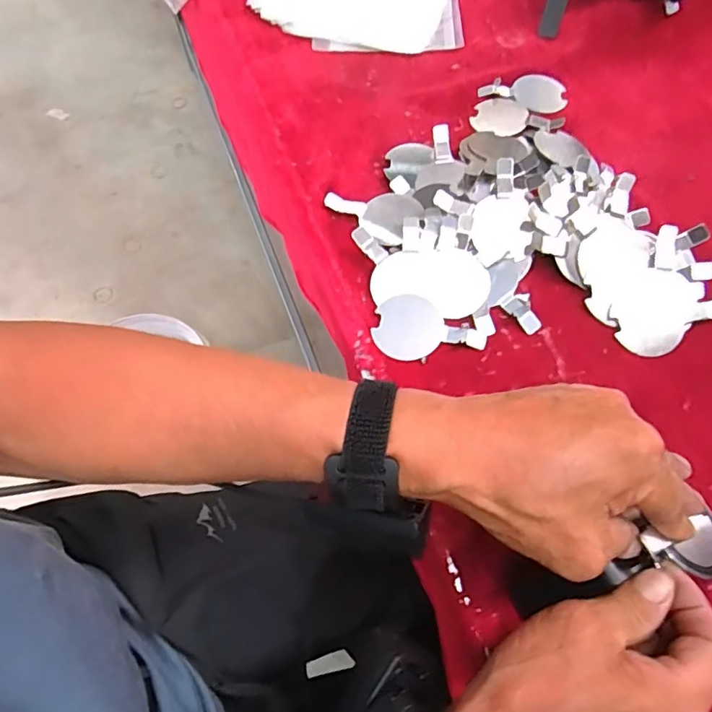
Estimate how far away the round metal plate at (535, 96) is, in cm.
53.0
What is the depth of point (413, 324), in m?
0.411
